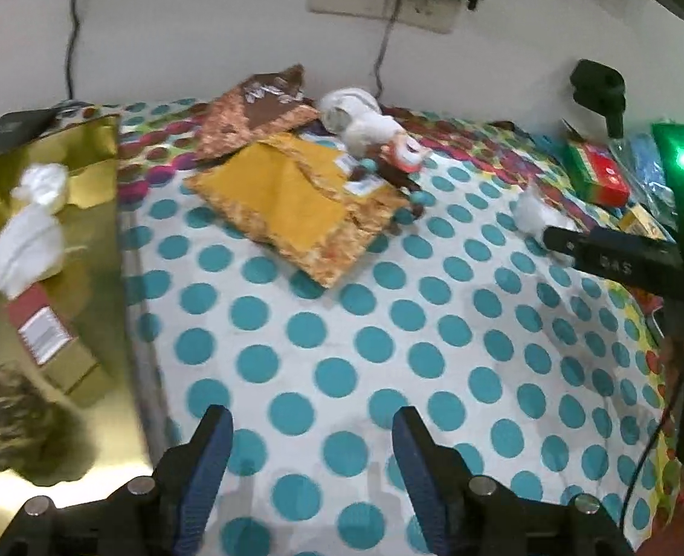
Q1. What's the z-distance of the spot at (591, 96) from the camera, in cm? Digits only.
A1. 38.4

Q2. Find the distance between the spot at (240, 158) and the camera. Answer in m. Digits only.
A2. 0.247

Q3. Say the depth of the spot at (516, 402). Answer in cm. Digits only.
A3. 20.7

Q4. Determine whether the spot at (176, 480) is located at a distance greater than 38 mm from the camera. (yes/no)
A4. yes

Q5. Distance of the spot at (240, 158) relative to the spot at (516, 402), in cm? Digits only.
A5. 24.6

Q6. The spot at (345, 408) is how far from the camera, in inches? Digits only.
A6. 7.5

